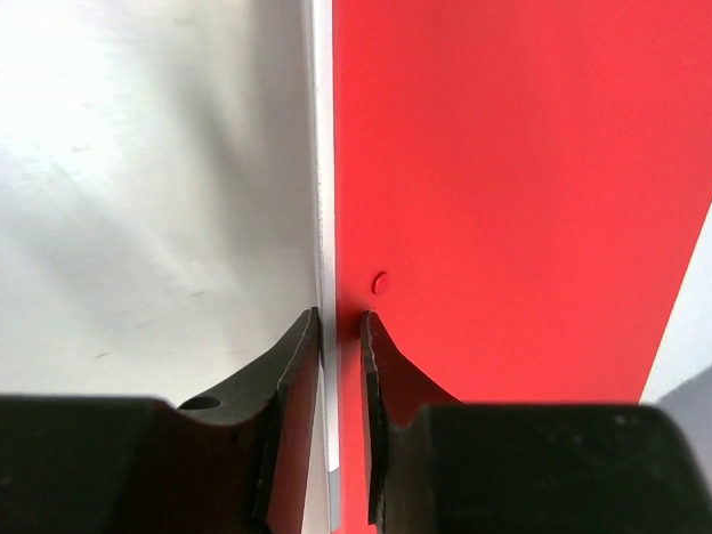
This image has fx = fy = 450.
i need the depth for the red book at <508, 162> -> 16.9 centimetres.
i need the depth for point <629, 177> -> 20.1 centimetres.
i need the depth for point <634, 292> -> 24.4 centimetres.
